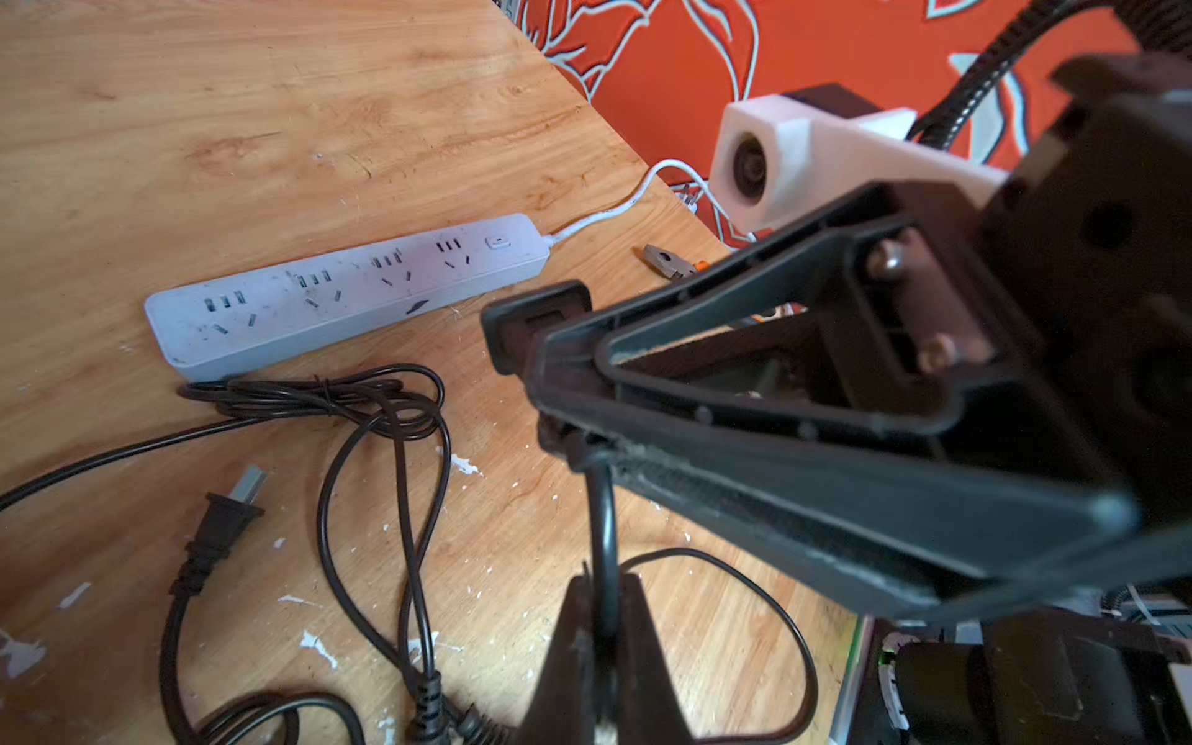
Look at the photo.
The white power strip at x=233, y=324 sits 22.1 centimetres from the camera.
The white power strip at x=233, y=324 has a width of 5.0 centimetres.
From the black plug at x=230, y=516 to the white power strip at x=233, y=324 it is 9.3 centimetres.
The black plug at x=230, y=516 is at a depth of 18.9 centimetres.
